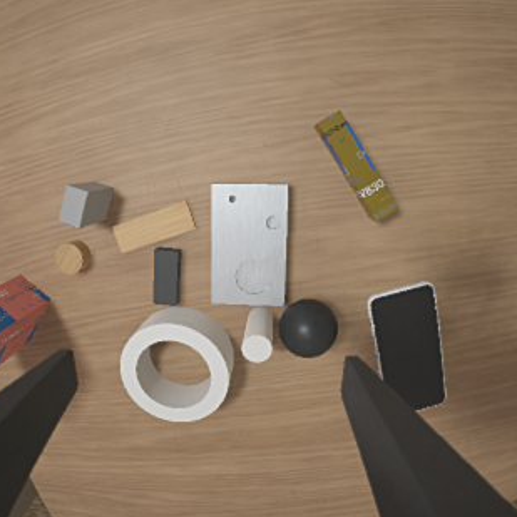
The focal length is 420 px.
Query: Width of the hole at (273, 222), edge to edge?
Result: approx. 13 millimeters
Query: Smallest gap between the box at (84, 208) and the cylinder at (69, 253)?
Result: approx. 30 millimeters
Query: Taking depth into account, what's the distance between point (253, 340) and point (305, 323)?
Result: approx. 50 millimeters
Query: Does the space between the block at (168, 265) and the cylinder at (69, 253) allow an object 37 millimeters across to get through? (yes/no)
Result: yes
